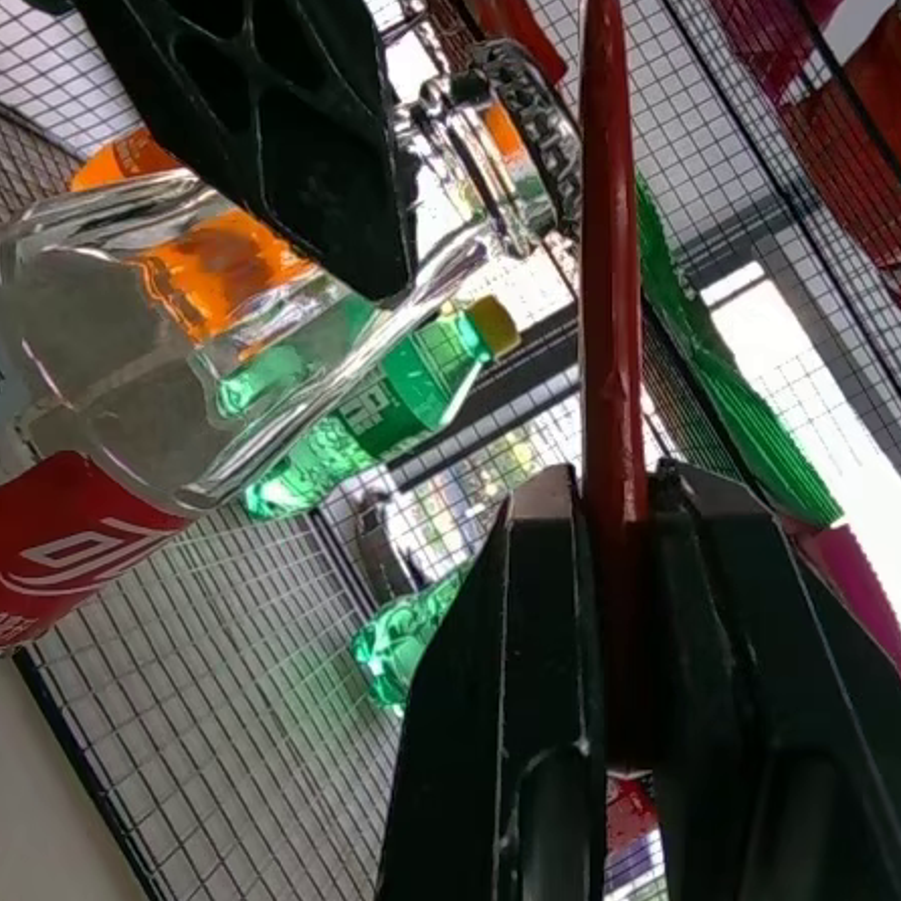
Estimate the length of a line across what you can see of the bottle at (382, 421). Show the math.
Physical size ≈ 14.8 cm
Opposite edges: (288, 514), (502, 305)
Size in pixels = √((502 − 288)² + (514 − 305)²) = 299 px
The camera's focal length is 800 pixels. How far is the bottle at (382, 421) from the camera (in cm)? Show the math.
Distance = focal length × physical size / size in pixels = 800 × 14.8 / 299 = 39.6 cm
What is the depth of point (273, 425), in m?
0.12
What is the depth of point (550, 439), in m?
0.85
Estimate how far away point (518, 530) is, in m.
0.08
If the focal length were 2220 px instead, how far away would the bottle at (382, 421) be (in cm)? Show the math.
Distance = focal length × physical size / size in pixels = 2220 × 14.8 / 299 = 109.9 cm
